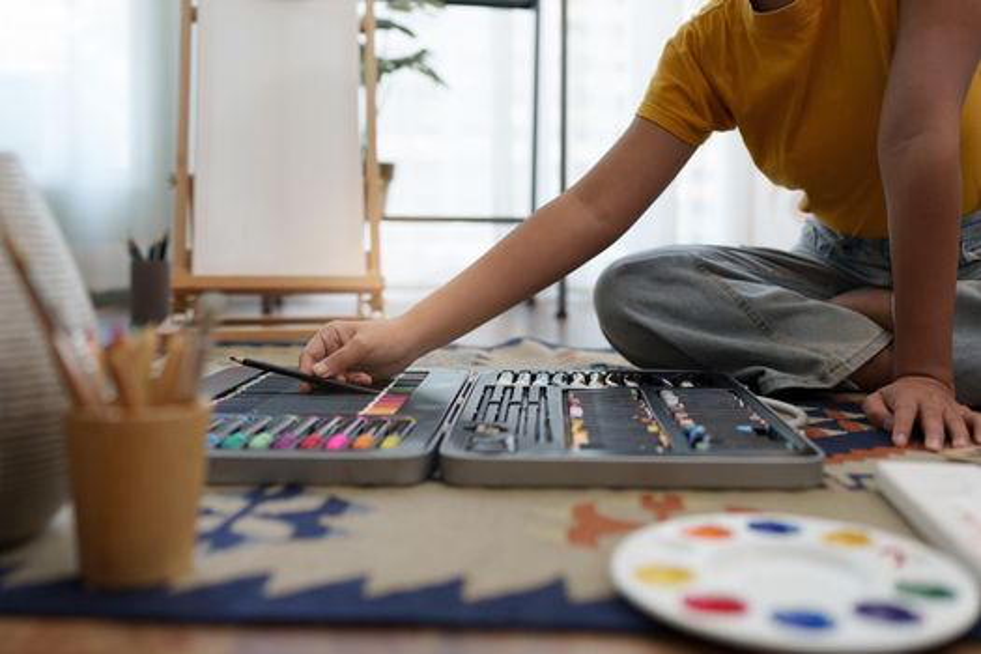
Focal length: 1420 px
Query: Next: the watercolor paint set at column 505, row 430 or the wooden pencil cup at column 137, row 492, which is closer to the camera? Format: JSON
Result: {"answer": "wooden pencil cup"}
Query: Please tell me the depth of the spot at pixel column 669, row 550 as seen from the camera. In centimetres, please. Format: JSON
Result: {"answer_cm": 87.9}
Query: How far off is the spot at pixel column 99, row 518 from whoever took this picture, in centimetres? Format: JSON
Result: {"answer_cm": 84.9}
